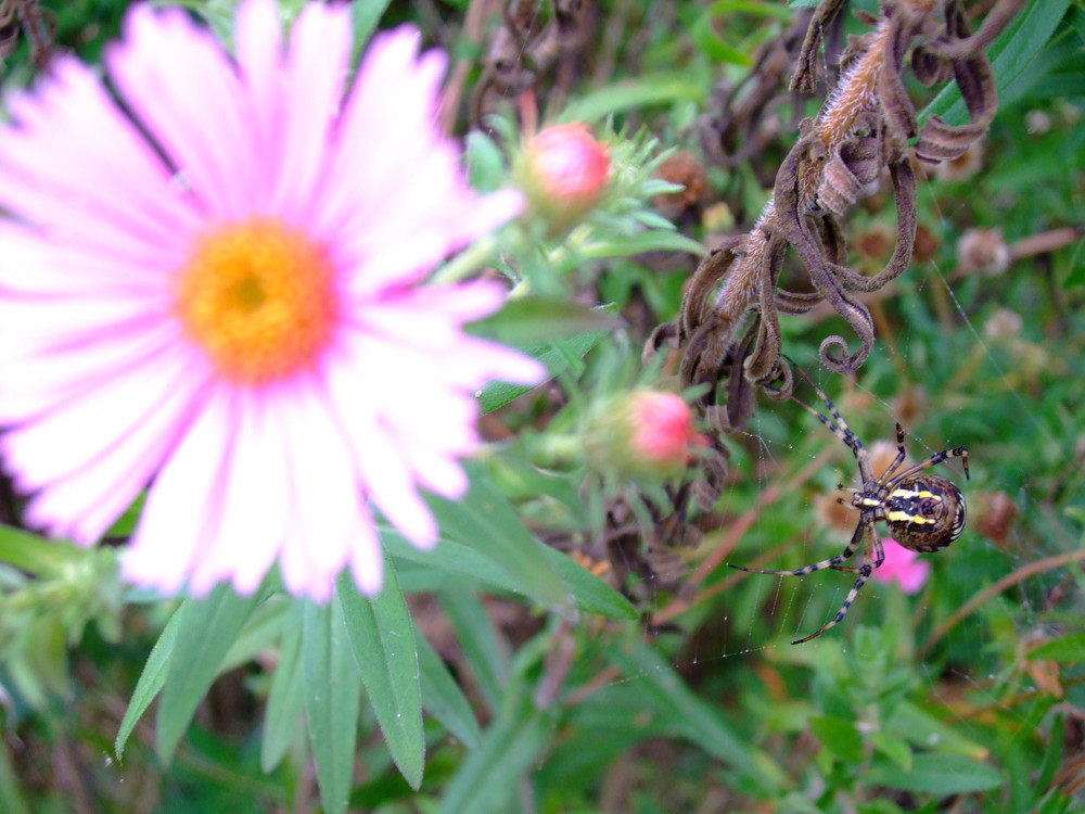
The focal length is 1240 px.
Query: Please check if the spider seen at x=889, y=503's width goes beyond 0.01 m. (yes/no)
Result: yes
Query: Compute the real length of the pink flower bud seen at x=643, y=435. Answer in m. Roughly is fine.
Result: 0.01 m
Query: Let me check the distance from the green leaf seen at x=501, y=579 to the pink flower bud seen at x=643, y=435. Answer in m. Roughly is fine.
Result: 0.03 m
